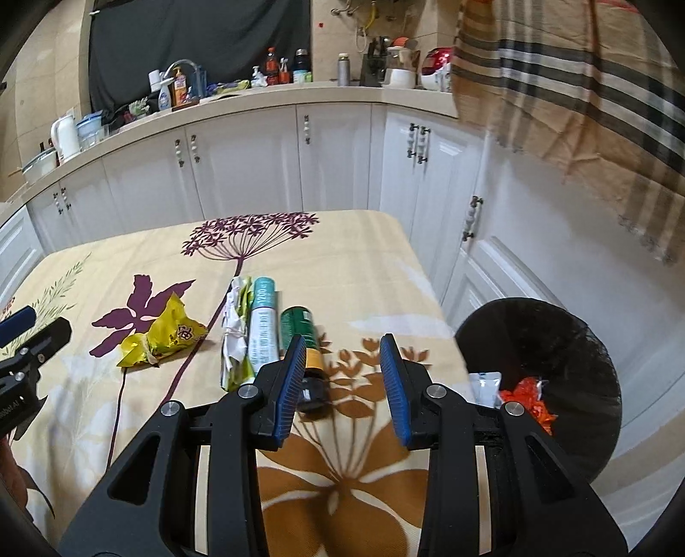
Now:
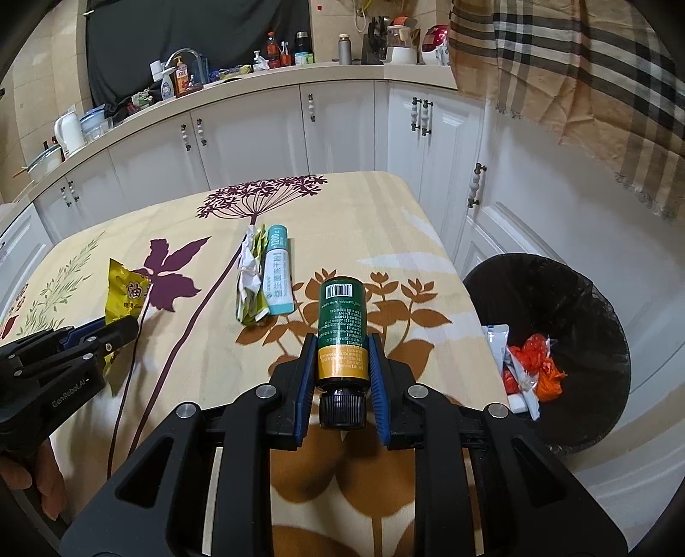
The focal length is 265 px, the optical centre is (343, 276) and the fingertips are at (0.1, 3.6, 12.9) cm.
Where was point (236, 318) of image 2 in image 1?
[221, 386]
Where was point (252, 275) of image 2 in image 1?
[237, 337]
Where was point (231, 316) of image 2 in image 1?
[216, 379]
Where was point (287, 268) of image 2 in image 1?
[274, 331]
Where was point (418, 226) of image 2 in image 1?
[412, 279]
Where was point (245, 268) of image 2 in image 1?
[230, 329]
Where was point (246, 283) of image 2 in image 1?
[231, 348]
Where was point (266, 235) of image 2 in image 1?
[252, 288]
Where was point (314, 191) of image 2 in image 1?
[304, 233]
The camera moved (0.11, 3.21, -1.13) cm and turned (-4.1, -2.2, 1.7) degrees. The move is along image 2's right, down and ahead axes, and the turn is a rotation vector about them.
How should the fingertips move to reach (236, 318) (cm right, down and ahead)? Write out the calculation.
In image 1: (221, 386)
Lens distortion: too large to triangulate
Depth by eye ~ 15.8 cm
Right of the camera ~ -6.8 cm
Down from the camera ~ 2.7 cm
Offset = (right, down, depth) - fingertips = (-6.8, 2.7, 15.8) - (0.1, 3.6, 12.9) = (-6.9, -0.9, 2.9) cm
Between the fingers? no
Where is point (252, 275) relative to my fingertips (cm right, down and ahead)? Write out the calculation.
In image 1: (237, 337)
Lens distortion: too large to triangulate
Depth by eye ~ 18.3 cm
Right of the camera ~ -6.6 cm
Down from the camera ~ -0.1 cm
Offset = (right, down, depth) - fingertips = (-6.6, -0.1, 18.3) - (0.1, 3.6, 12.9) = (-6.7, -3.7, 5.4) cm
Between the fingers? no
